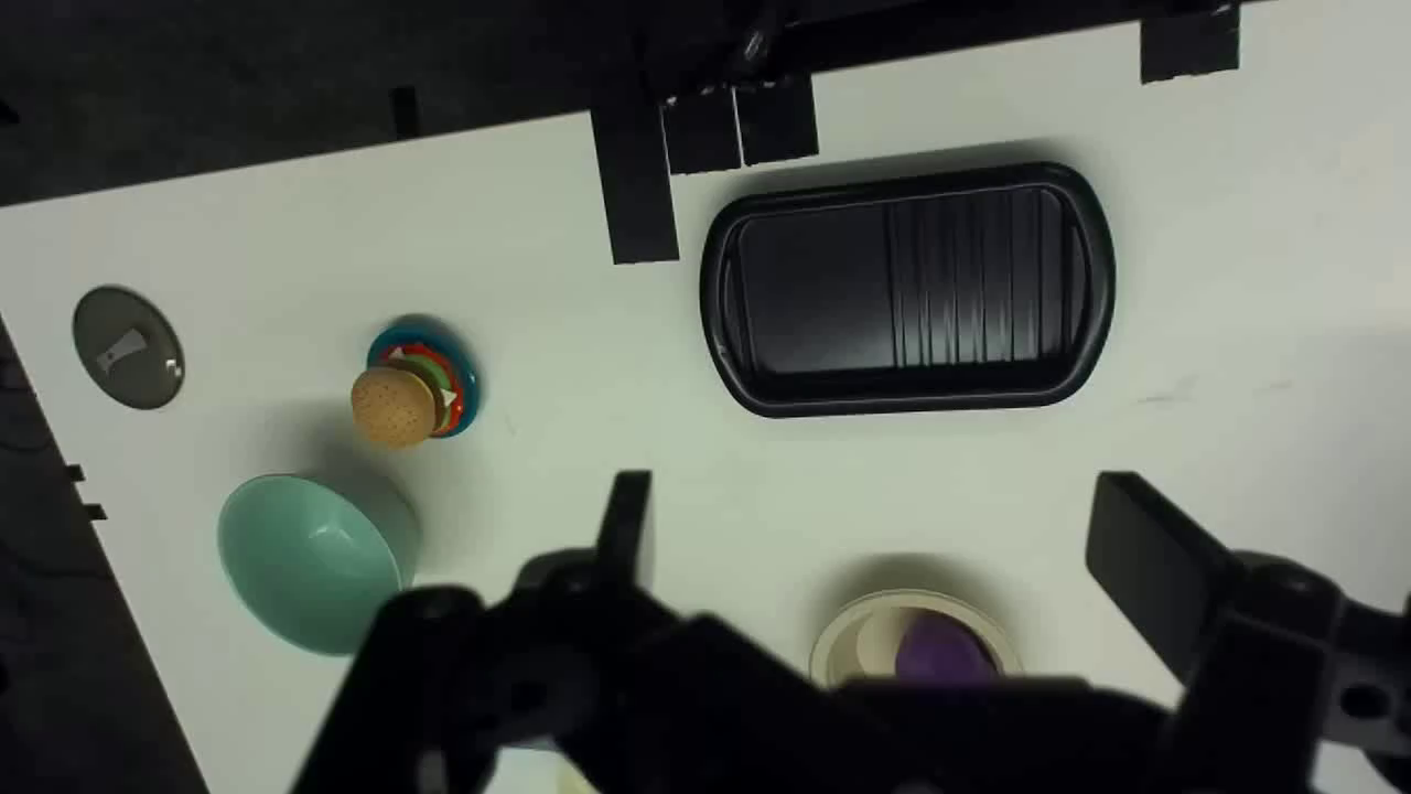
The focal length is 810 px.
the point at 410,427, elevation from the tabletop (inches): 2.8
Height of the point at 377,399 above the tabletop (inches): 2.9
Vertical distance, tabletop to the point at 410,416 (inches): 2.8
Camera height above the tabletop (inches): 21.5
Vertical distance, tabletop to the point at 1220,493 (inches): 0.0
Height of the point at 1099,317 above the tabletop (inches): 0.9
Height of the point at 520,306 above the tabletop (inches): 0.0
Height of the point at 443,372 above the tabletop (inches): 1.5
